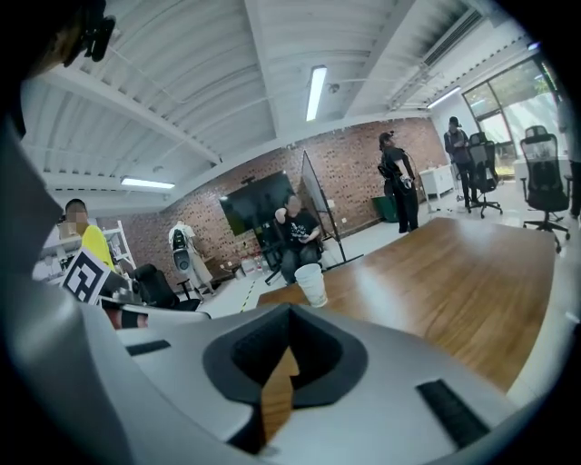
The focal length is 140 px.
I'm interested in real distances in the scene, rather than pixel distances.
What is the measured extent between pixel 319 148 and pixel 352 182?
3.533ft

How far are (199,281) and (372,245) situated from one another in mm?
3536

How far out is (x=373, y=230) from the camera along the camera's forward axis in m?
2.688

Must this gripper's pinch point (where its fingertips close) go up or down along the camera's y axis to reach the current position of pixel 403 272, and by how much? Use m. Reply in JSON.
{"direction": "down", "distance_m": 0.080}

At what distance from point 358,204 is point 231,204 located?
266.6 centimetres

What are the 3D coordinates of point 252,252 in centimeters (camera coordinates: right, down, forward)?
(-75.7, 47.8, 276.0)

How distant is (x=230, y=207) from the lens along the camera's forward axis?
2.218 m

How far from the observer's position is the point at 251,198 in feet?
7.221

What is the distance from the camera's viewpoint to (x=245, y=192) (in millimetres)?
2189

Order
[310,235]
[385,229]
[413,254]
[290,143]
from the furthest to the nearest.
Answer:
[290,143] > [385,229] > [310,235] > [413,254]

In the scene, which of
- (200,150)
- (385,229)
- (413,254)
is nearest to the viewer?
(413,254)

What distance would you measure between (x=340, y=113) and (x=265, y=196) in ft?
9.261

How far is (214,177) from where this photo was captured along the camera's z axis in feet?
9.581

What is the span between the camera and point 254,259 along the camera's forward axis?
2.750m

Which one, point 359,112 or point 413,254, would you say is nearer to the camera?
point 413,254

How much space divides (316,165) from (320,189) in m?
1.467

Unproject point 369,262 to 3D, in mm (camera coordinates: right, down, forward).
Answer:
(314, 126, 484)

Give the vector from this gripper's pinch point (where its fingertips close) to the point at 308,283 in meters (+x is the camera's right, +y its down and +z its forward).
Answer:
(0.059, 0.097, 0.258)

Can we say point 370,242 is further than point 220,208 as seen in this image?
No

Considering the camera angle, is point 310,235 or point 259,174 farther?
point 259,174

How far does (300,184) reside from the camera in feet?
9.570

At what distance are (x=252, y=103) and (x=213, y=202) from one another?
229.6cm

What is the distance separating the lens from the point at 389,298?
0.287 metres

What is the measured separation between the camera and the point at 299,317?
0.092 meters

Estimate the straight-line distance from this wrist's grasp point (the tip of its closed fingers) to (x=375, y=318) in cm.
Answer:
29.8

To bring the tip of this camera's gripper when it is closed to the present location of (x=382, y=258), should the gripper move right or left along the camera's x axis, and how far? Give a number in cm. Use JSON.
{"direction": "right", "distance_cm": 36.9}

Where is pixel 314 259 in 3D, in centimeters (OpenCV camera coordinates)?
(28.4, 33.3, 151.4)
